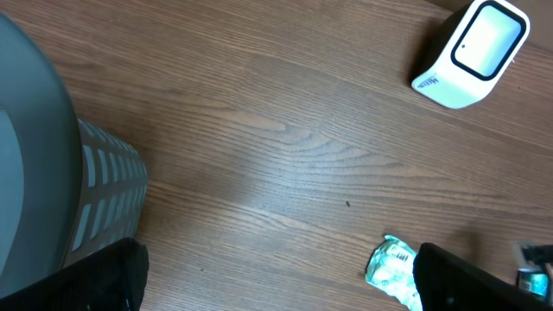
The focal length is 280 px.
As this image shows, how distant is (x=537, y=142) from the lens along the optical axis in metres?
0.462

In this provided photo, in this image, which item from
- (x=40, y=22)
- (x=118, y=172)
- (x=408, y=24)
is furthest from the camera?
(x=408, y=24)

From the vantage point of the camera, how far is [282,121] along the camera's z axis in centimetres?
39.6

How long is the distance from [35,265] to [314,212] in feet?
1.085

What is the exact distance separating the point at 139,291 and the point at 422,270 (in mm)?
97

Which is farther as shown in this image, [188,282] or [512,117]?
[512,117]

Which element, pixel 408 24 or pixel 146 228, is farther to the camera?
pixel 408 24

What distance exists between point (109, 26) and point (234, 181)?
26.3 centimetres

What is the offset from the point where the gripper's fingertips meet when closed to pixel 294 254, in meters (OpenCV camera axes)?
(0.024, 0.104, 0.298)

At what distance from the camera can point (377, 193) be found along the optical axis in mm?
415

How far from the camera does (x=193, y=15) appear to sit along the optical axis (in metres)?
0.382

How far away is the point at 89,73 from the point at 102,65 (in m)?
0.020

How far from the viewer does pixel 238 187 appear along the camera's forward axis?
38.4cm

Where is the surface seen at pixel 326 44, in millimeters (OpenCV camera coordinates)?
(71, -164, 410)

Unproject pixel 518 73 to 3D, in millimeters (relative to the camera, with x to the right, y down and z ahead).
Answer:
(399, -137, 460)

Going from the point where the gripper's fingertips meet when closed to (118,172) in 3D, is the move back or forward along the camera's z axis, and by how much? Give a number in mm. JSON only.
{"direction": "forward", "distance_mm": 125}

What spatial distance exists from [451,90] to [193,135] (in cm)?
35.8

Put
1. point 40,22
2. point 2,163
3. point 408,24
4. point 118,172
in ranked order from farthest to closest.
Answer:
point 408,24
point 40,22
point 118,172
point 2,163

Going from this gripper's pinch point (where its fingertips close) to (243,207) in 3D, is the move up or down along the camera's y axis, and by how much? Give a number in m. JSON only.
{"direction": "down", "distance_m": 0.037}

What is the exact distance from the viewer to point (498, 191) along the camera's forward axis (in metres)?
0.447

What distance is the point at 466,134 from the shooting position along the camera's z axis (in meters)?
0.441

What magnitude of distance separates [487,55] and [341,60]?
0.615 ft

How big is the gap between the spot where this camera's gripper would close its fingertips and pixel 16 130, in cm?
10.3

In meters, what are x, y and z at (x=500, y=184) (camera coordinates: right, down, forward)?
(0.360, 0.046, 0.448)

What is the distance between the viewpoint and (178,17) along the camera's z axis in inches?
14.93

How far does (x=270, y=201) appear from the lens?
0.390 metres

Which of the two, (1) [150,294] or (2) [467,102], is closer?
(1) [150,294]
